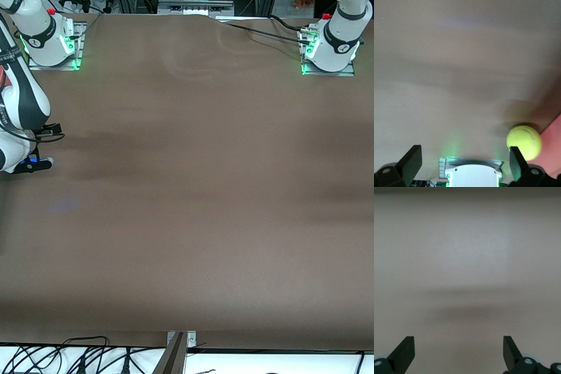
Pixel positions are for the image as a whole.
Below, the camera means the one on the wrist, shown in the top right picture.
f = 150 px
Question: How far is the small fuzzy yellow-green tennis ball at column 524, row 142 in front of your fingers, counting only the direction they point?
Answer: 10.8 cm.

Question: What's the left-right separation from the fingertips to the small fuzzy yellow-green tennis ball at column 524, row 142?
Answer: Right by 10.0 cm.

